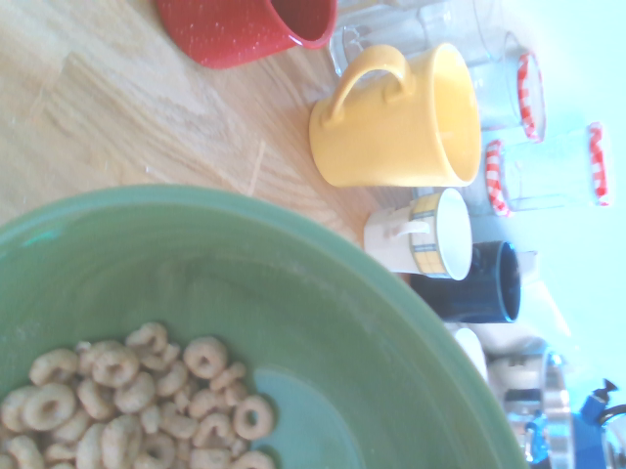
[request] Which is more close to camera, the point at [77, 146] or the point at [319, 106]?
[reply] The point at [77, 146], it seems.
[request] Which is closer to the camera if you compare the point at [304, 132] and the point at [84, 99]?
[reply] Closer: the point at [84, 99]
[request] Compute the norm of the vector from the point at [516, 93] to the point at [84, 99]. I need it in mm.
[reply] Roughly 367mm.
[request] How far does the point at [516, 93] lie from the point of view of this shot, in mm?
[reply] 517mm, roughly.
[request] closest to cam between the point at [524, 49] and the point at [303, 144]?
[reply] The point at [303, 144] is nearer.
